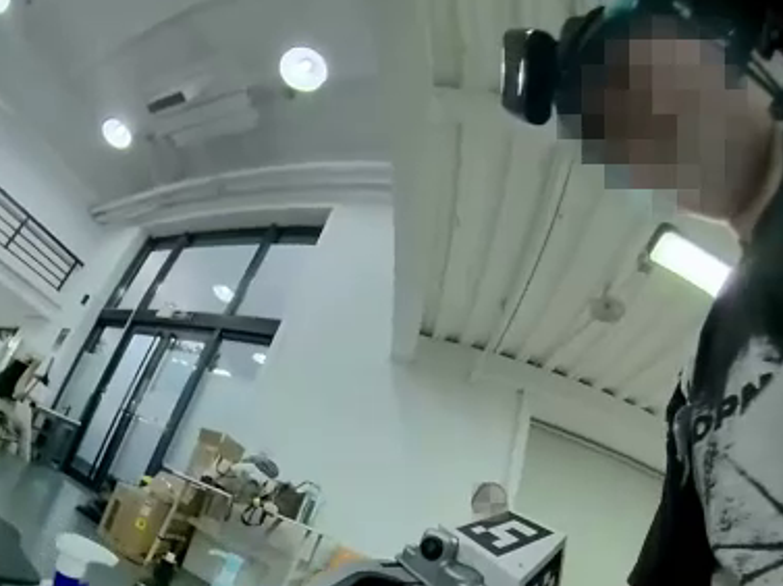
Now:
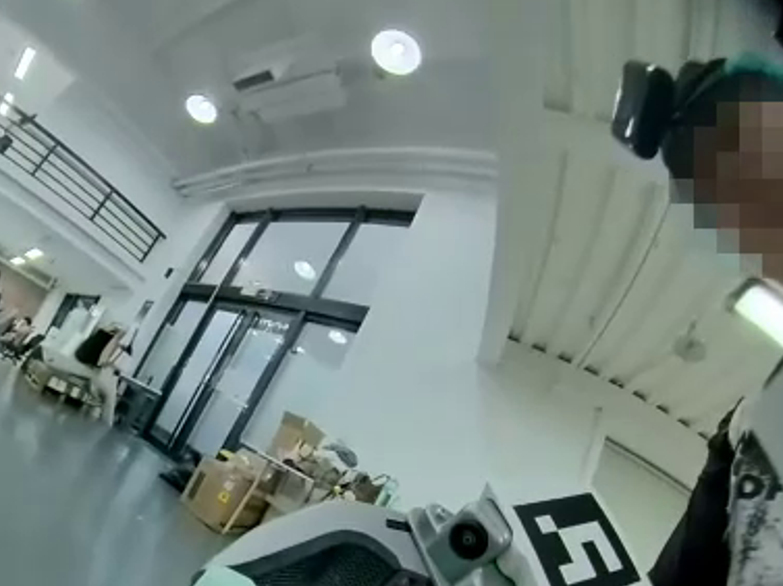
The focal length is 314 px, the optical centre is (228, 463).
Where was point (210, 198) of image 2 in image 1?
[127, 224]
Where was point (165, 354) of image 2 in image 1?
[83, 382]
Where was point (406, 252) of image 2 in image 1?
[315, 263]
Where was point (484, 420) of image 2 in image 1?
[405, 417]
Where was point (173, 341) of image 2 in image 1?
[91, 369]
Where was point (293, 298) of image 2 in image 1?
[209, 317]
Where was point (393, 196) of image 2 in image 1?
[302, 212]
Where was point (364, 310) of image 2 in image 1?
[276, 323]
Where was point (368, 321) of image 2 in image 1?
[280, 333]
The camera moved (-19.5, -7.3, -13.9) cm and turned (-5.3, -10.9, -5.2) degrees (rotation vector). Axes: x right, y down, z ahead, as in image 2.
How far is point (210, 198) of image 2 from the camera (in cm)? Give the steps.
Same point in image 1: (127, 224)
Lens distortion: too large to triangulate
Depth by eye ≈ 490.9 cm
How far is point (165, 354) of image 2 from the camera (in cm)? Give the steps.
Same point in image 1: (83, 382)
Lens distortion: too large to triangulate
Depth by eye ≈ 487.0 cm
